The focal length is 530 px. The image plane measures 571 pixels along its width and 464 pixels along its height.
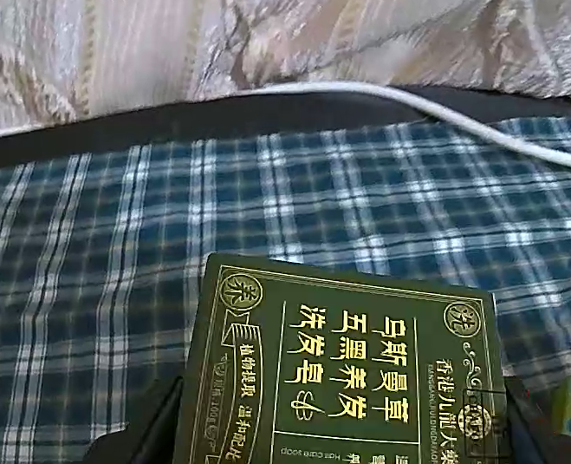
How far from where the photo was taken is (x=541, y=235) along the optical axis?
24.5cm

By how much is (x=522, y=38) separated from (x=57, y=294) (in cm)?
27.9

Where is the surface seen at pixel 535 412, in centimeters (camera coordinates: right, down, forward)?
(4.9, 3.6, 9.3)

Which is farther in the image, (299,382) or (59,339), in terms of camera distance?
(59,339)

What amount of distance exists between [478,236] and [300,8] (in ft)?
0.519

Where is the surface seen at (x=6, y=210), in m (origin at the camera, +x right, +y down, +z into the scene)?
(-0.156, -0.013, 0.269)

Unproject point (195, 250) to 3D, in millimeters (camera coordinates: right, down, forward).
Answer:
(-41, 8, 244)

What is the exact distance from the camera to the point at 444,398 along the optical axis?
0.098 metres

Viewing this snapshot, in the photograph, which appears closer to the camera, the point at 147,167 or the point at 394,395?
the point at 394,395

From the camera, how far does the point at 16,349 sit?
206 millimetres

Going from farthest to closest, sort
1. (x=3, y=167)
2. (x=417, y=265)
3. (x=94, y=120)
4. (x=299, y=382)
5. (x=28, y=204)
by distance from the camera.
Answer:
(x=94, y=120) → (x=3, y=167) → (x=28, y=204) → (x=417, y=265) → (x=299, y=382)

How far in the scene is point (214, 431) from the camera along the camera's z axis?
0.296ft

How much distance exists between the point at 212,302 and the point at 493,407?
60 mm

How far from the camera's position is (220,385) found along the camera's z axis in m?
0.096

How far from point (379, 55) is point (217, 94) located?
10.4 centimetres

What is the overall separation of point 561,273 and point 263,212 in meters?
0.147

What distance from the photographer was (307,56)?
0.306 meters

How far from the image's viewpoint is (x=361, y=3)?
27.2cm

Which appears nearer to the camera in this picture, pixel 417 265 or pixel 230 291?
pixel 230 291

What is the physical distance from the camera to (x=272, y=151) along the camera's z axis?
0.298 m

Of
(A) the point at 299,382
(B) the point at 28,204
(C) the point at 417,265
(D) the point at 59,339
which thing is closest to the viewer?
(A) the point at 299,382

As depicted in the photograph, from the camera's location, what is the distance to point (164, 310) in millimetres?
219

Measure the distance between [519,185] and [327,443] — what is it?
22.8 cm
